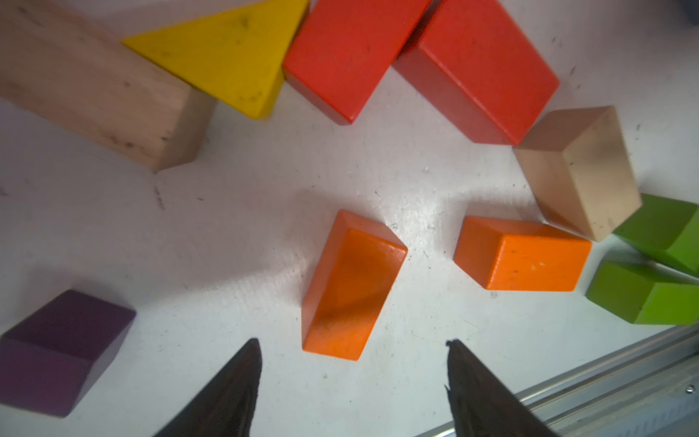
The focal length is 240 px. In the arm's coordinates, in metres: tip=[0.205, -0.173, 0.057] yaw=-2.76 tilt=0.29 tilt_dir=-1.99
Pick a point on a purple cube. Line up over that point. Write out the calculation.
Purple cube: at (62, 346)
Where the gripper would land: (341, 320)
Error right in the picture ≈ -0.108 m
Error up in the picture ≈ 0.004 m
Picture right, in the arm's axes = (cos(yaw), sin(yaw)) = (cos(-2.76), sin(-2.76)) = (-0.928, -0.372)
Picture up, in the arm's axes = (-sin(yaw), cos(yaw)) = (0.372, -0.928)
Move = error right × picture right + error up × picture up = -0.108 × (-0.928, -0.372) + 0.004 × (0.372, -0.928) = (0.102, 0.036) m
Goal = tip + move = (0.205, -0.173) + (0.102, 0.036) = (0.307, -0.137) m
Distance to move = √(0.102² + 0.036²) = 0.108 m
Lined up before moving (within 0.02 m)? 0.108 ≥ 0.02, so no
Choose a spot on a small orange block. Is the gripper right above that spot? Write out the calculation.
Small orange block: at (513, 255)
Where the gripper would land: (341, 320)
Error right in the picture ≈ 0.086 m
Error up in the picture ≈ 0.023 m
Picture right, in the arm's axes = (cos(yaw), sin(yaw)) = (cos(-2.76), sin(-2.76)) = (-0.928, -0.372)
Picture up, in the arm's axes = (-sin(yaw), cos(yaw)) = (0.372, -0.928)
Move = error right × picture right + error up × picture up = 0.086 × (-0.928, -0.372) + 0.023 × (0.372, -0.928) = (-0.071, -0.053) m
Goal = tip + move = (0.205, -0.173) + (-0.071, -0.053) = (0.134, -0.226) m
Distance to move = √((-0.071)² + (-0.053)²) = 0.089 m
Lined up (within 0.02 m)? 0.089 ≥ 0.02, so no
